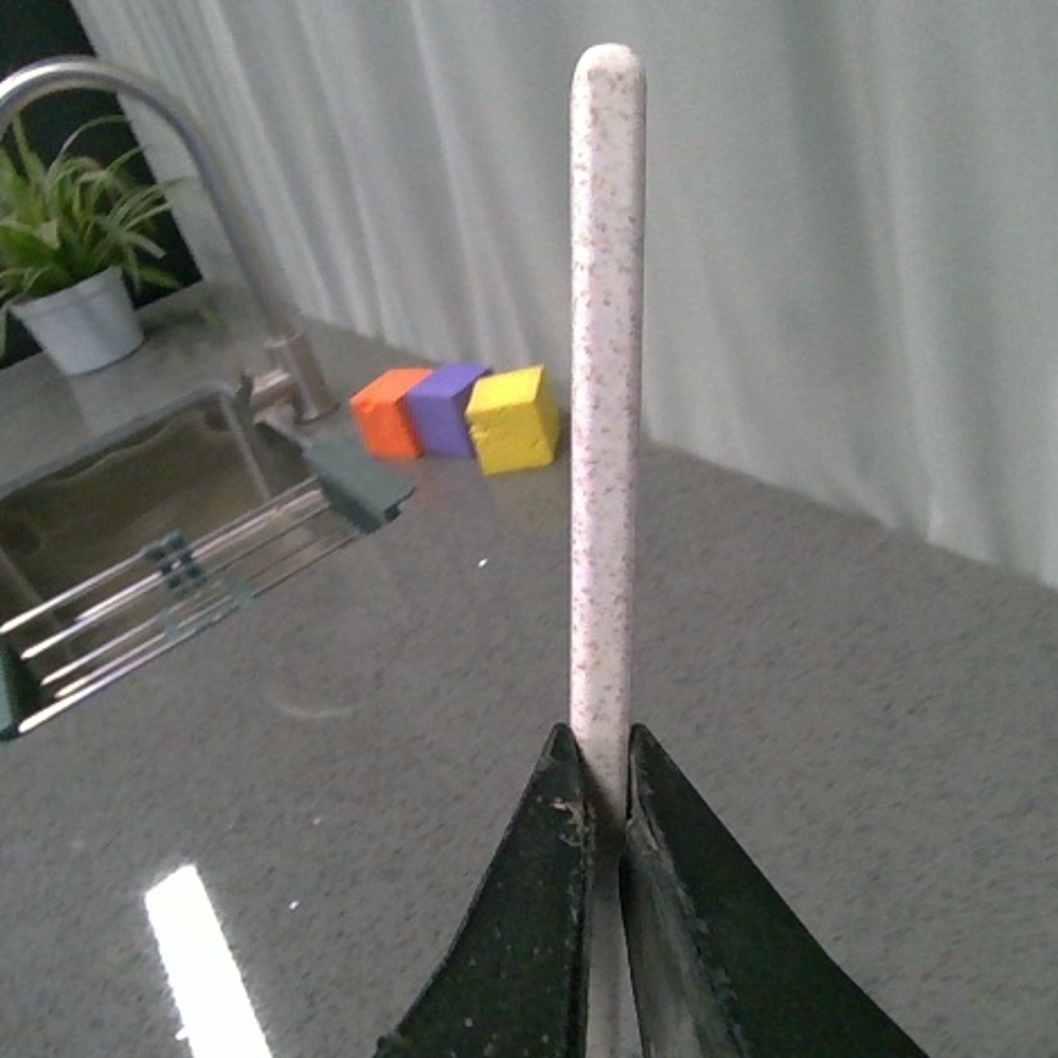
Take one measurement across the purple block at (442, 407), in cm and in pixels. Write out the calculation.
True size ~ 8.1 cm
Endpoints: (434, 454), (451, 366)
Size in pixels = sqrt((451 - 434)**2 + (454 - 366)**2) = 90 px
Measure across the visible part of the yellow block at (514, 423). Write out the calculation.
True size ~ 8.5 cm
Endpoints: (504, 372), (523, 467)
Size in pixels = sqrt((523 - 504)**2 + (467 - 372)**2) = 97 px
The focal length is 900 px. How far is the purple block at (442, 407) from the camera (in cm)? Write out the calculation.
Distance from the camera = focal length * true size / size in pixels = 900 * 8.1 / 90 = 81.0 cm
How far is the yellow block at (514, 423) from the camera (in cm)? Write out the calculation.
Distance from the camera = focal length * true size / size in pixels = 900 * 8.5 / 97 = 78.9 cm
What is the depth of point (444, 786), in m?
0.48
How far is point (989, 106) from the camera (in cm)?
37.6
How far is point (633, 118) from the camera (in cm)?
7.7
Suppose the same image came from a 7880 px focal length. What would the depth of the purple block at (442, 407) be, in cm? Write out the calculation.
Distance from the camera = focal length * true size / size in pixels = 7880 * 8.1 / 90 = 709.2 cm
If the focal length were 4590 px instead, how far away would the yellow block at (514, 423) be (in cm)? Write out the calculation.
Distance from the camera = focal length * true size / size in pixels = 4590 * 8.5 / 97 = 402.2 cm
